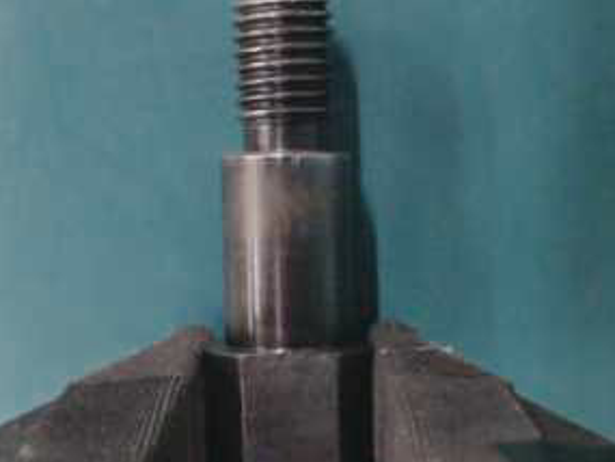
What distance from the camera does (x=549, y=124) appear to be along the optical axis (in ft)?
0.516

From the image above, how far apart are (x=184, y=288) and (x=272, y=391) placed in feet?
0.050

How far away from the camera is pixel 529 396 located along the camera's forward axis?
0.528 feet

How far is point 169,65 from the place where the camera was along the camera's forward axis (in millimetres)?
155

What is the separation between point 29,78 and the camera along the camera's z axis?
0.508 ft

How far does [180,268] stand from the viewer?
158mm

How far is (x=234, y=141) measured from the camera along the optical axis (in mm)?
156

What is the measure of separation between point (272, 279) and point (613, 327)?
0.039 metres

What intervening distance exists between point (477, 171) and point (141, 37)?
4.0 cm

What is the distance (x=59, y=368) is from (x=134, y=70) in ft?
0.113

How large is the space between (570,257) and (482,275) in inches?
0.40

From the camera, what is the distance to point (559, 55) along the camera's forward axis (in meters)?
0.157

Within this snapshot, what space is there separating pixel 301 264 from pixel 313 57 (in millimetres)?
24

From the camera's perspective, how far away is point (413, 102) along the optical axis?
157 millimetres

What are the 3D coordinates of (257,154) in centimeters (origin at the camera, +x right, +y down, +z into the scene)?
(-0.6, -0.9, 16.2)

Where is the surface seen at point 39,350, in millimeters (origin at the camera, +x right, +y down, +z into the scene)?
(-30, 14, 158)

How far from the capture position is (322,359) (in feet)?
0.518

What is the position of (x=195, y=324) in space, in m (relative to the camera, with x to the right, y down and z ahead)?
(-0.013, 0.011, 0.164)
